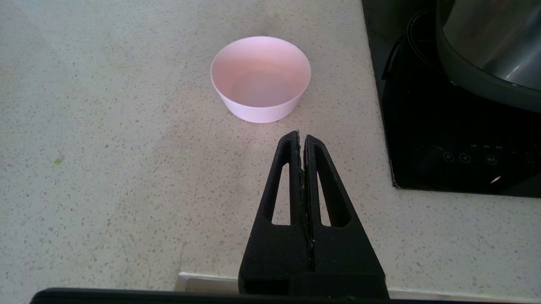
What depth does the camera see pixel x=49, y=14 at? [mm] The camera is 477 mm from pixel x=49, y=14.
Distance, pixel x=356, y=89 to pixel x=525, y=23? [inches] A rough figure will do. That's roughly 7 in.
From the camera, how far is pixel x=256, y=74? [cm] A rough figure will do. Around 39 cm.
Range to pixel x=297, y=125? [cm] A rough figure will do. Somewhere near 35 cm.
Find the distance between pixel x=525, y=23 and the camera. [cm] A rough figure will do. 29 cm, roughly.
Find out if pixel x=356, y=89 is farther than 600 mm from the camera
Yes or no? no
